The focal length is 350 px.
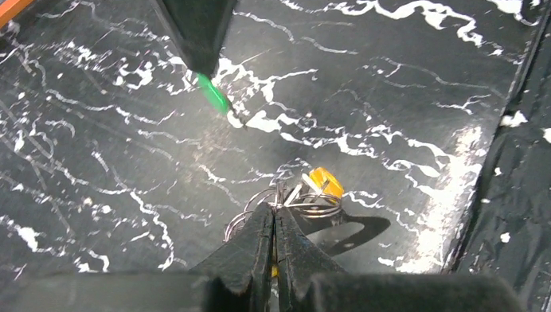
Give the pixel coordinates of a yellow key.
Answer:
[322,184]

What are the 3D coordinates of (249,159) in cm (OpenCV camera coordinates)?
(-2.3, 0.3, 30.5)

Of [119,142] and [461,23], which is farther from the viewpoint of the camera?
[119,142]

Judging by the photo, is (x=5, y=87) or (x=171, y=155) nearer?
(x=171, y=155)

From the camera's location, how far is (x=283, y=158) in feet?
0.983

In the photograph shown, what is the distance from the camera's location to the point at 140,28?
36.6 cm

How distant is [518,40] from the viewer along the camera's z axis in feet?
0.946

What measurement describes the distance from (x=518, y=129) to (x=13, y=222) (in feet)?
1.522

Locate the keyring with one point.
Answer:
[298,202]

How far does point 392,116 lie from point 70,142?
1.019 feet

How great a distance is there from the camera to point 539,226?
0.821 ft

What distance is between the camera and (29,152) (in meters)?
0.352

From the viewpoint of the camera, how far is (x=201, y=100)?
1.082ft

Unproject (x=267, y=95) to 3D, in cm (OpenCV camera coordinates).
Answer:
(-0.8, -5.5, 31.8)

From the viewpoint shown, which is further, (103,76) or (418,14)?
(103,76)

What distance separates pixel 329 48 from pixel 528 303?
256 millimetres

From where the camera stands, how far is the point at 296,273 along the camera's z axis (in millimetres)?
75

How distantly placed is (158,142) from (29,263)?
0.547 ft

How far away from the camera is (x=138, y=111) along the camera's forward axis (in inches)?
13.38
